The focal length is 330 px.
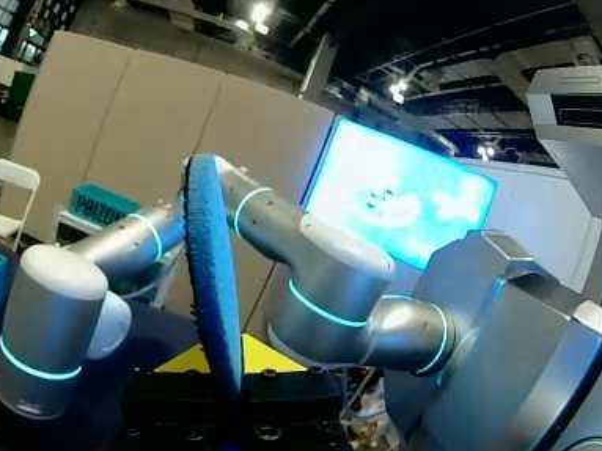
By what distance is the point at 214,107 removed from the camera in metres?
2.155

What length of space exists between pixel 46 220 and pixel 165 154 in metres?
1.178

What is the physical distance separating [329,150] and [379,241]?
64.8 cm

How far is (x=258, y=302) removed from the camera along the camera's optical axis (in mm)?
2374

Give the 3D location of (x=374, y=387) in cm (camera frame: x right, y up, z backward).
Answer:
(61.8, -124.1, -232.6)

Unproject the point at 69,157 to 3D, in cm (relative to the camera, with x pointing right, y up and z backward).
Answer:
(-174.7, 51.4, -205.5)

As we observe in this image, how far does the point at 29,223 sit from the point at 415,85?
7026mm

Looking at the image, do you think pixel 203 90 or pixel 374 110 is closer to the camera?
pixel 203 90

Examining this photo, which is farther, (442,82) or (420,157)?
(442,82)

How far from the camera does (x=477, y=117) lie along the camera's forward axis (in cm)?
633.7

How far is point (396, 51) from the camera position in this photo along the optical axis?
5601mm

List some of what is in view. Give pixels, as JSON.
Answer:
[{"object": "insole", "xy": [206, 250]}]

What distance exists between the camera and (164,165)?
2.186 meters

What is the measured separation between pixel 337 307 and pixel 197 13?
24.186ft

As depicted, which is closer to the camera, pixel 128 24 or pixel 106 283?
pixel 106 283

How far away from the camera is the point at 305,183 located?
7.532 feet

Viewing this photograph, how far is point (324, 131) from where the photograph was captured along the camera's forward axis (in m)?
2.238

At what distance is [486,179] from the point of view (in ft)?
5.458
